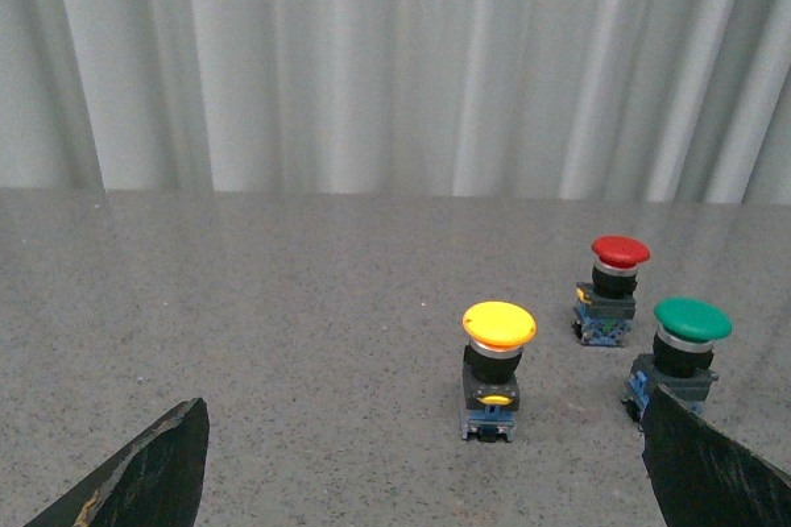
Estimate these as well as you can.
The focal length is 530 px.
Viewed from the camera, which direction does the green-capped button near 692,319 move if it trades places with the yellow button near 496,324: left or right?
Answer:
Left
Imagine a barrier running down the left edge of the frame. Which would be nearer to it sideways, the green-capped button near 692,319 or the yellow button near 496,324?
Answer:
The yellow button
